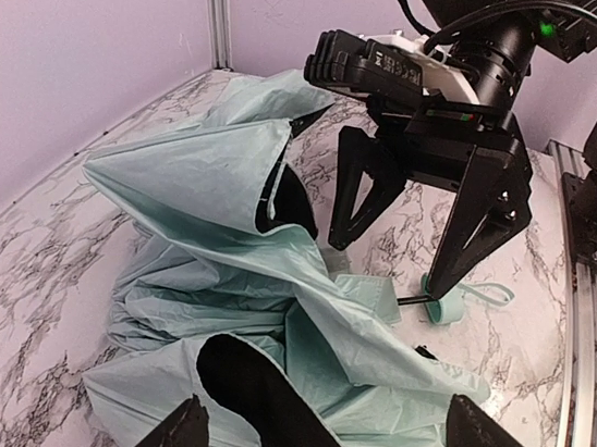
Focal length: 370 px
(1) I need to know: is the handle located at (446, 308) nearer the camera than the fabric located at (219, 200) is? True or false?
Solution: false
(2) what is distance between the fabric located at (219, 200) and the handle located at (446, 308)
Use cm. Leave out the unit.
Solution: 23.0
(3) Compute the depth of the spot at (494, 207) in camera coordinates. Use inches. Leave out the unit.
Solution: 7.0
